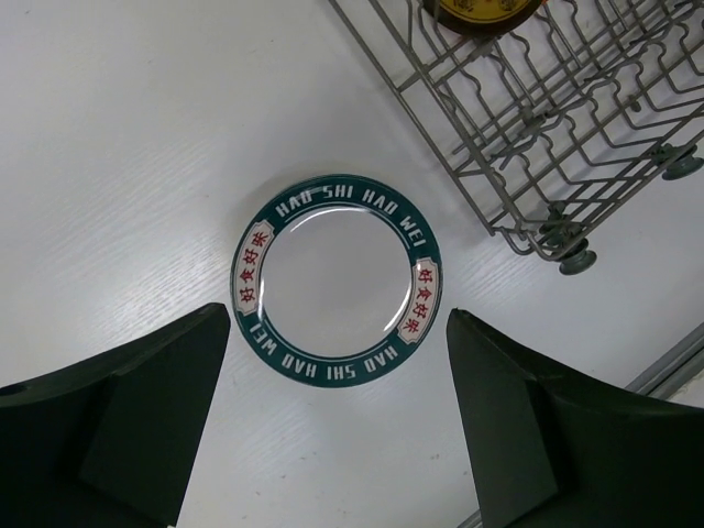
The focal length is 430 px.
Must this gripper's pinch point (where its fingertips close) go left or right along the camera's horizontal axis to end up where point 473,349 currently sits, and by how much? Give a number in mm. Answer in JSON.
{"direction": "right", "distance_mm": 39}

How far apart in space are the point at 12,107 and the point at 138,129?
0.09 meters

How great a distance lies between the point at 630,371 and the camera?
1.523 feet

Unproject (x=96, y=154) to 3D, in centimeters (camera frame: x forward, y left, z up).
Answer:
(33.2, 19.8, 8.8)

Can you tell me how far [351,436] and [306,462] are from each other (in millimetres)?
48

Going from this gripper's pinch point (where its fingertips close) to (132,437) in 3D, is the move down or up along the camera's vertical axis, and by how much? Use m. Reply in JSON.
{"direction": "down", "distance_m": 0.018}

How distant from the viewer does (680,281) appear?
0.46m

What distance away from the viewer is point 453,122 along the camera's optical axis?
364mm

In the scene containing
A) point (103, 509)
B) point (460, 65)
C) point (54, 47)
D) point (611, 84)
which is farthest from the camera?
point (611, 84)

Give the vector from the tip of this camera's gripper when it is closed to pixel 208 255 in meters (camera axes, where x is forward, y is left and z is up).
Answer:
(0.209, 0.113, 0.027)

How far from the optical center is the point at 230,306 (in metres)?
0.37

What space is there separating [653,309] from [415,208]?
30.1cm

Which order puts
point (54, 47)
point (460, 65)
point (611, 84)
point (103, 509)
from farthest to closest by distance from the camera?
1. point (611, 84)
2. point (460, 65)
3. point (54, 47)
4. point (103, 509)

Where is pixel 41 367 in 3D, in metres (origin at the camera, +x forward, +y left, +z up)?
(0.345, 0.251, -0.081)

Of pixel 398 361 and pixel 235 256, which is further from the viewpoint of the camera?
pixel 398 361

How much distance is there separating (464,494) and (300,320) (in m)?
0.26

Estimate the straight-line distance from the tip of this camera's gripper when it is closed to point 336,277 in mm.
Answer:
225

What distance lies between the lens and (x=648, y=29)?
408 millimetres

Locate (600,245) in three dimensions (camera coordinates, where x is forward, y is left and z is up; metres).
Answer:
(0.432, -0.250, 0.022)

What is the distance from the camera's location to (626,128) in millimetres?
419

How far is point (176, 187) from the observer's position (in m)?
0.35

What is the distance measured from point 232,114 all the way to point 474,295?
0.27 metres

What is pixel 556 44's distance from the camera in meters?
0.39

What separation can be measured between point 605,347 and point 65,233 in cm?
51.8

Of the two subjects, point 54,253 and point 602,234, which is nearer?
point 54,253

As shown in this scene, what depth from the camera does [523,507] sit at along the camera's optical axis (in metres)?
0.08

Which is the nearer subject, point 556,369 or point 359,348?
point 556,369
